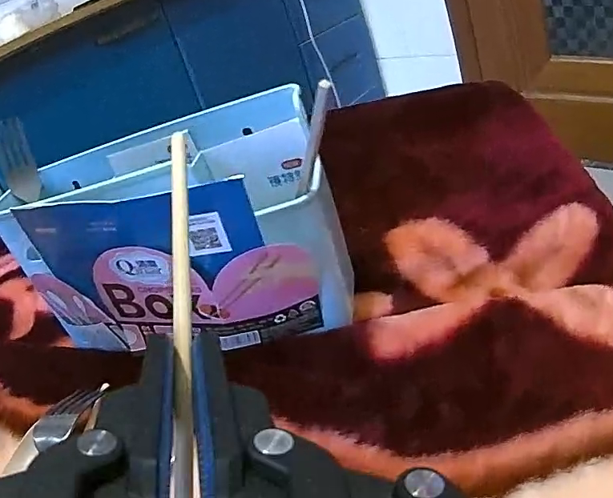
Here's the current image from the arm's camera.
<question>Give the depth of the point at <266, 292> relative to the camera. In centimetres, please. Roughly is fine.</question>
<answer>about 23 centimetres</answer>
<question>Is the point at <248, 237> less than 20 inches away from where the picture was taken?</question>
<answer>yes</answer>
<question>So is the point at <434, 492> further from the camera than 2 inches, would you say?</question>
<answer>yes</answer>
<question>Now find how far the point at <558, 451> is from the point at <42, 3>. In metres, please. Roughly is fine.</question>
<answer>about 1.27 metres</answer>
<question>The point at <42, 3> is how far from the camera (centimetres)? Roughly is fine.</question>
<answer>about 96 centimetres</answer>
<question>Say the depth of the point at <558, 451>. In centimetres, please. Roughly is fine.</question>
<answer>about 16 centimetres</answer>
